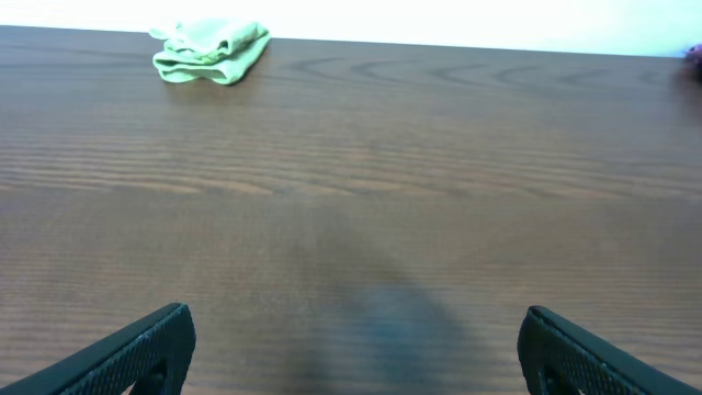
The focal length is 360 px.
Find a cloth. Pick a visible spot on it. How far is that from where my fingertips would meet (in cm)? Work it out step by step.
Where the fingertips would meet: pixel (350, 324), depth ~ 9.5 cm
Cloth: pixel (213, 45), depth ~ 43.0 cm
Ahead = object depth - fingertip depth = 43.0 - 9.5 = 33.5 cm
Right of the fingertips ~ -17.0 cm
Down from the fingertips ~ -21.9 cm
Straight-line distance = sqrt(ahead**2 + right**2 + down**2) = sqrt(33.5**2 + (-17.0)**2 + (-21.9)**2) = 43.5 cm
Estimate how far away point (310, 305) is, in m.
0.25
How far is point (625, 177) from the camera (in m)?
0.37
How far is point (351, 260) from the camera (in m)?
0.27
